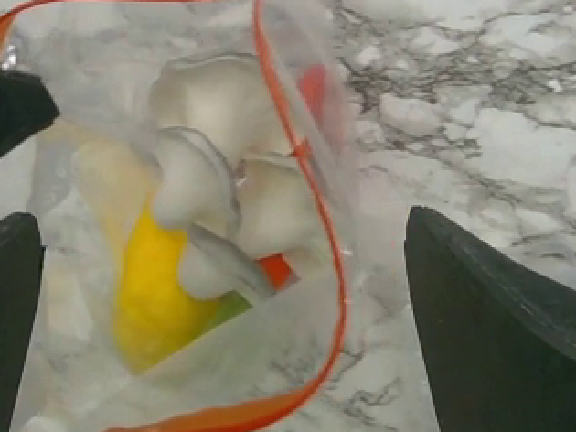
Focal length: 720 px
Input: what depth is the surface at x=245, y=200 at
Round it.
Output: 36 cm
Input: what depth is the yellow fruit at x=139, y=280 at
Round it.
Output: 41 cm
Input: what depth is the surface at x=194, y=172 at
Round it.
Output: 35 cm
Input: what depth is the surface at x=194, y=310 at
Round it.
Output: 40 cm
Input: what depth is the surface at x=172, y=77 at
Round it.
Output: 36 cm
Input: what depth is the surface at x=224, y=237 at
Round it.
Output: 36 cm
